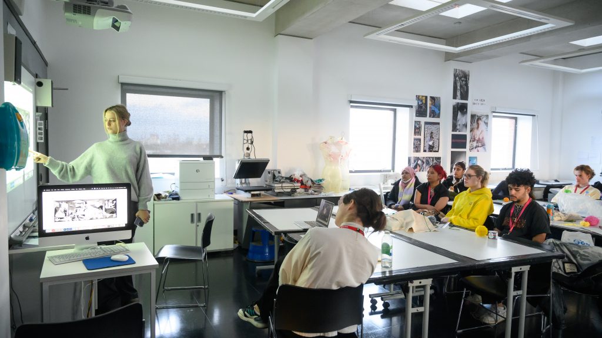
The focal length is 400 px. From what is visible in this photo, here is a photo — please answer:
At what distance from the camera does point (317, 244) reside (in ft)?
6.17

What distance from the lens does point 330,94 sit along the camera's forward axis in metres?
6.25

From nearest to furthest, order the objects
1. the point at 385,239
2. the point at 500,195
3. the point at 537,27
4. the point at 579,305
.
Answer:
the point at 385,239
the point at 579,305
the point at 537,27
the point at 500,195

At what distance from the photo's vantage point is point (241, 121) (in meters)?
5.70

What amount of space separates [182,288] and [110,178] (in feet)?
4.51

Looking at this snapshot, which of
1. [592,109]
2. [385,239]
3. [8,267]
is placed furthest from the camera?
[592,109]

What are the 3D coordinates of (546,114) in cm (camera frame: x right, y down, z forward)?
(520, -117, 853)

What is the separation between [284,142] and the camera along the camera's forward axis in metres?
5.81

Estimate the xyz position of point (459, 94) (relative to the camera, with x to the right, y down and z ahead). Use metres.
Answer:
(2.88, -1.36, 7.32)

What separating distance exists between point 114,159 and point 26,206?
0.83 m

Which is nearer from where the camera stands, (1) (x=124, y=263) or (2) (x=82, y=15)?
(1) (x=124, y=263)

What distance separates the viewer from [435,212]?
14.9ft

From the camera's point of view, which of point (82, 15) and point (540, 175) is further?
point (540, 175)

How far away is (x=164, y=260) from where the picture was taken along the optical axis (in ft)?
14.5

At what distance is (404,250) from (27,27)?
11.8ft

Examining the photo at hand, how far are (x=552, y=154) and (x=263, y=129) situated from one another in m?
6.58

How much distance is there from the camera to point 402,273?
7.39 feet

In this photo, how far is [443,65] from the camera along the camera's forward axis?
23.8ft

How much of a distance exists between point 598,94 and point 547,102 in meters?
0.89

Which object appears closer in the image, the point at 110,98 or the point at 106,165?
the point at 106,165

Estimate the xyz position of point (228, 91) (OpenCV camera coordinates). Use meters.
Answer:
(-1.00, -1.07, 5.58)

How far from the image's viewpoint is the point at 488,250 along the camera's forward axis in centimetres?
276

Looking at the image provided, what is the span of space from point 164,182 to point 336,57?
10.4 feet
